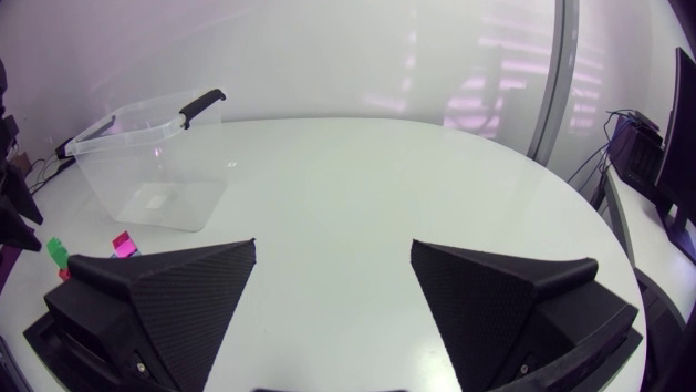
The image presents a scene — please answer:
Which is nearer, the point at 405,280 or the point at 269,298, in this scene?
the point at 269,298

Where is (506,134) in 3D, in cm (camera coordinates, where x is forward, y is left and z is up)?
(76.1, -57.5, 21.2)

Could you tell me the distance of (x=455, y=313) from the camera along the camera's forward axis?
7.9 cm

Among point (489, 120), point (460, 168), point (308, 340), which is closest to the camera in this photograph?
point (308, 340)

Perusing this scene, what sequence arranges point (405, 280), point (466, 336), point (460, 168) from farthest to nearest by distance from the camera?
1. point (460, 168)
2. point (405, 280)
3. point (466, 336)

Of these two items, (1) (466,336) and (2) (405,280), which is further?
(2) (405,280)

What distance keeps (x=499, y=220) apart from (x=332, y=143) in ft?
1.281

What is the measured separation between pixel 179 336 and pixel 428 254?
3.83 inches

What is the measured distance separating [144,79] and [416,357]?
102.0 centimetres

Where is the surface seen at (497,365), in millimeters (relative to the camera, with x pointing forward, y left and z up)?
(52, -44, -51)

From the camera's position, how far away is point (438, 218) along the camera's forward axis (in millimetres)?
372

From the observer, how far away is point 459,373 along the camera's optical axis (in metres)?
0.070

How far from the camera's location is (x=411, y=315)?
9.78 inches

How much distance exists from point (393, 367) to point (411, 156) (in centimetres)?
42.0

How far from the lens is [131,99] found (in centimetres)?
61.7

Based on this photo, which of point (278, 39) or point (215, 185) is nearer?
point (215, 185)

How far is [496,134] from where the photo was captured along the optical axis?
0.761 metres

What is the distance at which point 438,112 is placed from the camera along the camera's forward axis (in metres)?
0.717

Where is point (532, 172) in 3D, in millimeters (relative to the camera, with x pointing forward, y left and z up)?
(491, -451, 50)

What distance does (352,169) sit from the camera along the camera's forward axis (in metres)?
0.479

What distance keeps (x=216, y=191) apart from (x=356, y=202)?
238 mm

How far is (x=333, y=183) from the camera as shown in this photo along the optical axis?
442mm

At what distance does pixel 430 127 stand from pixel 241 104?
567mm
